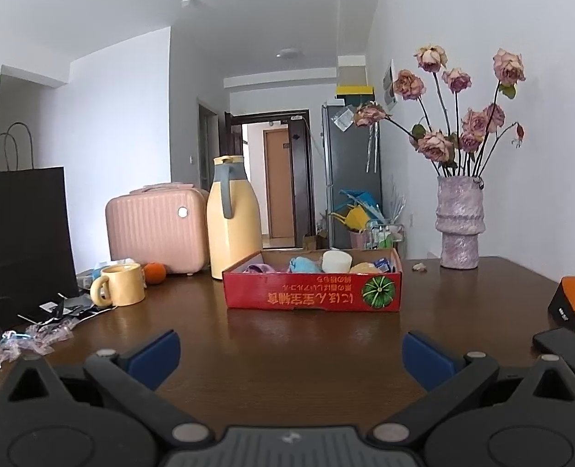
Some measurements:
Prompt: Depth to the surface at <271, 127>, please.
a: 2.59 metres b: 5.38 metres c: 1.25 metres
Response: b

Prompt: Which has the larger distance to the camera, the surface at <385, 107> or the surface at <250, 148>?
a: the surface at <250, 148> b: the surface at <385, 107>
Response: a

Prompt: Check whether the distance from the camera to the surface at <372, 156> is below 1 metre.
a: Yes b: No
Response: b

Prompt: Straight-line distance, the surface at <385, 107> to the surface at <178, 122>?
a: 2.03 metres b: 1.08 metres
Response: a

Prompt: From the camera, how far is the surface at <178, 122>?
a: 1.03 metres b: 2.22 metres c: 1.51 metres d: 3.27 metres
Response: d

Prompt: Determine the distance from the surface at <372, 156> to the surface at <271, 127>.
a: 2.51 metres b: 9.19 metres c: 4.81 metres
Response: a

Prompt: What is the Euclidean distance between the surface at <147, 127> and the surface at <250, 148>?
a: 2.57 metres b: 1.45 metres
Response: a

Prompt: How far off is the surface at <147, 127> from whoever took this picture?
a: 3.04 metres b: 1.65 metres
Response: a

